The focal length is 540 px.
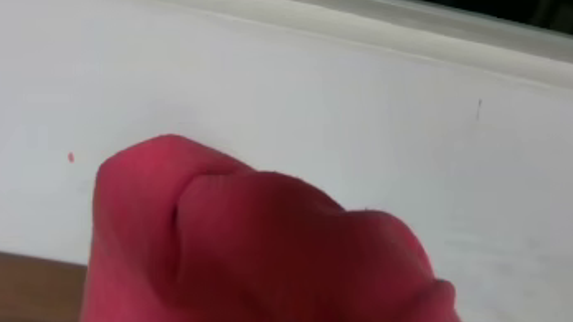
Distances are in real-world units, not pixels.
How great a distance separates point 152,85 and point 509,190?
0.348m

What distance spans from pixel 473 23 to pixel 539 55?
60 mm

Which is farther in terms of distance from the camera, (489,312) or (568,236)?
(489,312)

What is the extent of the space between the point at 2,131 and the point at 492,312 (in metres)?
0.575

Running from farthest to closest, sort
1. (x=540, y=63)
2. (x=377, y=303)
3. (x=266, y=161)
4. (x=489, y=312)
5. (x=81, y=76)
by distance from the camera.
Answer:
1. (x=489, y=312)
2. (x=266, y=161)
3. (x=81, y=76)
4. (x=540, y=63)
5. (x=377, y=303)

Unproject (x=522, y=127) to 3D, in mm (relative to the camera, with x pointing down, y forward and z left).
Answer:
(-30, 461, -212)

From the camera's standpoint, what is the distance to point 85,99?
490mm

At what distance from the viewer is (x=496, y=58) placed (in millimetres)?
423

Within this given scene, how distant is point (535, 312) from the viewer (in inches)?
25.10

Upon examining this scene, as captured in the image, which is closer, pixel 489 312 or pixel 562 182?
pixel 562 182

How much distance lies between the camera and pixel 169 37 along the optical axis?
440 mm

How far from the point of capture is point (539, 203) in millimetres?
518

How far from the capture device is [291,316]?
0.086 m

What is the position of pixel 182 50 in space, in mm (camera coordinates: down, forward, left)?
(-90, 447, 83)

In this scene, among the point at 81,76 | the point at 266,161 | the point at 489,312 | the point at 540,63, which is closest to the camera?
the point at 540,63

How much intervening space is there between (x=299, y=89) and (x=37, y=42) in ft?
0.710

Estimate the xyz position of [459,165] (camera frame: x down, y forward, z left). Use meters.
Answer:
(0.005, 0.496, -0.165)

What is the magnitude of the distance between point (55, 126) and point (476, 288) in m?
0.483

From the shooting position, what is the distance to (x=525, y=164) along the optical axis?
487 mm

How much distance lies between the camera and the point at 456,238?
56.2 cm

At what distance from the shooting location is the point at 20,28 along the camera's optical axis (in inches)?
17.71

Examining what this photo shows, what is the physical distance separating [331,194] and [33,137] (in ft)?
0.936

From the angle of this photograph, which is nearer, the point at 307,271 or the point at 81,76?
the point at 307,271
